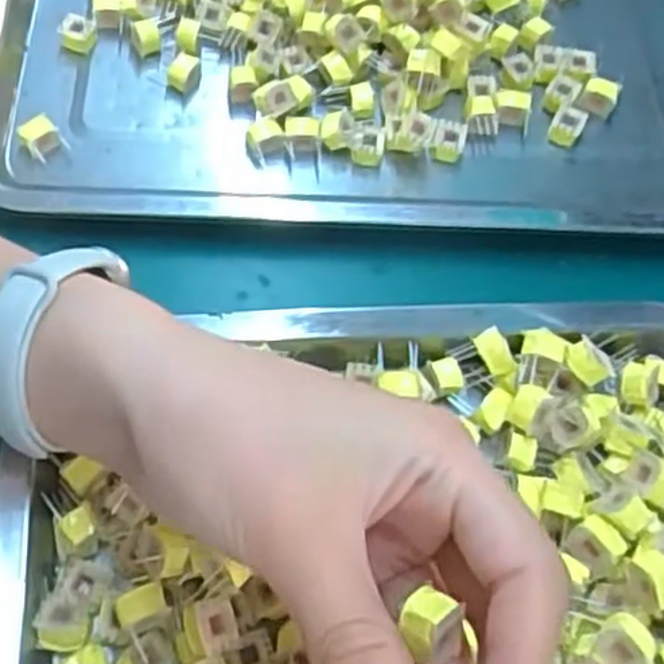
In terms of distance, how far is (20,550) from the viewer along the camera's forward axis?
0.304 metres

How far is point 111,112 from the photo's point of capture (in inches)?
15.40

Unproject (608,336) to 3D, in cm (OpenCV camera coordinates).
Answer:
(11.0, 0.0, 35.9)

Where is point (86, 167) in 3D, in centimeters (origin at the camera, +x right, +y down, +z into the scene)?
(-11.3, -7.5, 37.7)

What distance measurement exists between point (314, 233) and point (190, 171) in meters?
0.066

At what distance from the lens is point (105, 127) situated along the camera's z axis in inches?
15.28

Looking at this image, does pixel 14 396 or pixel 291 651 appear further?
pixel 291 651

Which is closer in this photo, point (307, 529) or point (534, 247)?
point (307, 529)

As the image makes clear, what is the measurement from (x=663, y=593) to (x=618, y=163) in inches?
7.76

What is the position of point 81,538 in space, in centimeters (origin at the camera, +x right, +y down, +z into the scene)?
(-8.5, 6.9, 29.5)

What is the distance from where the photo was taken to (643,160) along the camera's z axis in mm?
411

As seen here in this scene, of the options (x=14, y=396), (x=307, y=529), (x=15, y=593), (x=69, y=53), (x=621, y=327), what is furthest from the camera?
(x=69, y=53)

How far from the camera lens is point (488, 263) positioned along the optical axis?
1.307ft

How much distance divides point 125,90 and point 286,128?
0.083 m

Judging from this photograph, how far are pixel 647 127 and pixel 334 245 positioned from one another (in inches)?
6.49

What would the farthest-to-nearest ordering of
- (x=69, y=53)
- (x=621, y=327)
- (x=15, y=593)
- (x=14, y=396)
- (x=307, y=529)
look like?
1. (x=69, y=53)
2. (x=621, y=327)
3. (x=15, y=593)
4. (x=14, y=396)
5. (x=307, y=529)

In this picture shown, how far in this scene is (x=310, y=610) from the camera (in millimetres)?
208

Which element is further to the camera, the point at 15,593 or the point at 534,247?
the point at 534,247

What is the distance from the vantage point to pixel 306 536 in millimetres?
211

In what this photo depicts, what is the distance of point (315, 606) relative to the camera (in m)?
0.208

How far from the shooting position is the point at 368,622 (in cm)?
20.5

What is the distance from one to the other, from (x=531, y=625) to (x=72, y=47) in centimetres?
32.9

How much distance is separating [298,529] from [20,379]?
102 millimetres
